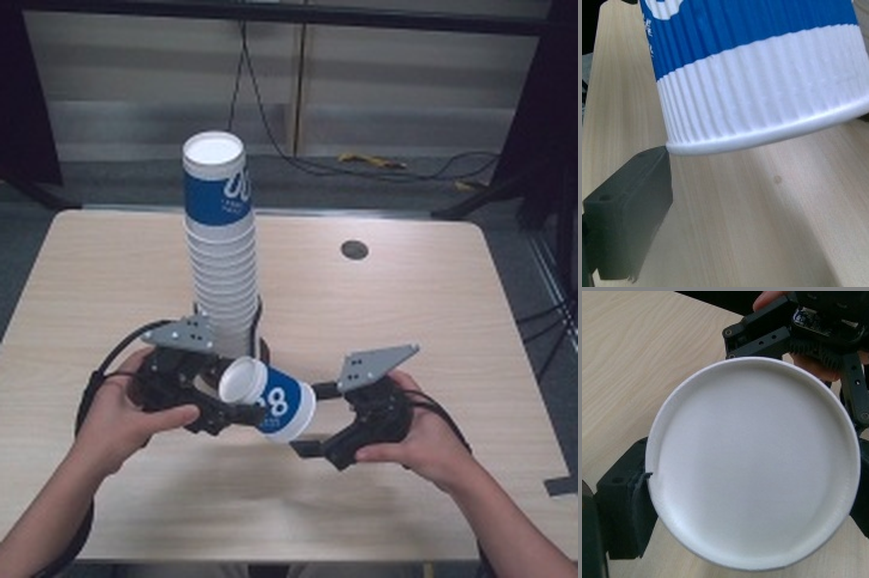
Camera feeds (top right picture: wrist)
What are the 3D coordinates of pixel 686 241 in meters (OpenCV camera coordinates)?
(-0.024, 0.062, 0.167)

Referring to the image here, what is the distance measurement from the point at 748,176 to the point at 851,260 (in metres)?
0.082

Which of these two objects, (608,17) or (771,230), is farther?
(608,17)

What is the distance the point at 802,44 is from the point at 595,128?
232mm

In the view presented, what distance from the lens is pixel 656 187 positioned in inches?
3.24

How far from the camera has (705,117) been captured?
0.067m

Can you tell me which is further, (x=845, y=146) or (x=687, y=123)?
(x=845, y=146)

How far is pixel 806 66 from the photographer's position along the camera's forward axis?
0.060 meters

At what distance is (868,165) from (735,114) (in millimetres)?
145

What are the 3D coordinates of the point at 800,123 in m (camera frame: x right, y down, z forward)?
(0.018, -0.005, 0.059)

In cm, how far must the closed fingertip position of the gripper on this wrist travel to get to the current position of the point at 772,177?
7.3

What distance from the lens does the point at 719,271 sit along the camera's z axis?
0.152 metres

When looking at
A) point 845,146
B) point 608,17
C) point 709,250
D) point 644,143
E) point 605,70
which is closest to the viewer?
point 709,250

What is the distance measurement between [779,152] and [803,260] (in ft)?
0.250

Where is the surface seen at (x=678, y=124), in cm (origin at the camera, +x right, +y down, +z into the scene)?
(-1.3, -0.5, 7.4)

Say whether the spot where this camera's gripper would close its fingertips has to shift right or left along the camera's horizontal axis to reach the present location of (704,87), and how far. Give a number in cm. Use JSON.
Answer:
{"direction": "left", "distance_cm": 2.5}

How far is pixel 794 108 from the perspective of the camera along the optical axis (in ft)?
0.196

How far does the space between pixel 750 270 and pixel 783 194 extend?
5.2cm

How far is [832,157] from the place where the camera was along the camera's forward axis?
180mm

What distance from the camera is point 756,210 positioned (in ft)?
0.554

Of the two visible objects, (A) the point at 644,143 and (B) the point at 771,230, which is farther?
(A) the point at 644,143

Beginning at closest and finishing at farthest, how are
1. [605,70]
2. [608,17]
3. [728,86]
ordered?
1. [728,86]
2. [605,70]
3. [608,17]

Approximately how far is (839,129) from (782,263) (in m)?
0.107

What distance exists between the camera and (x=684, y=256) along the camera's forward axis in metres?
0.161

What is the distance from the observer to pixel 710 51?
2.44 inches

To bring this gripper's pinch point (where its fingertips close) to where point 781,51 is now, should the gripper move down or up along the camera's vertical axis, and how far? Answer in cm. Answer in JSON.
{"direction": "up", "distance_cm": 2.7}

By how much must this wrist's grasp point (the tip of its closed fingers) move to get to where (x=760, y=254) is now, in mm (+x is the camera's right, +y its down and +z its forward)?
(1, 59, 41)
